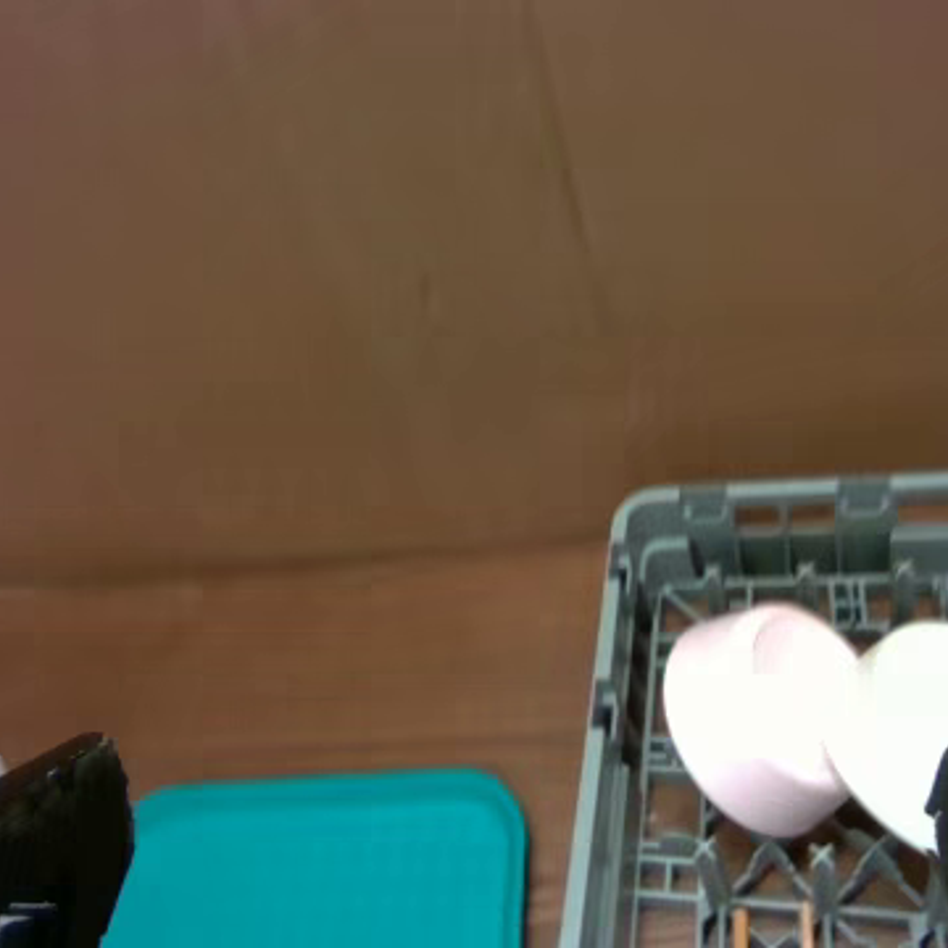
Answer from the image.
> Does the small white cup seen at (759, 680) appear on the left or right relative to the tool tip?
Right for the small white cup seen at (759, 680).
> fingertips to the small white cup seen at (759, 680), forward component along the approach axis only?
261mm ahead.
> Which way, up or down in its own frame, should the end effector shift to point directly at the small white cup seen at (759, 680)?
It's down in the gripper's frame.
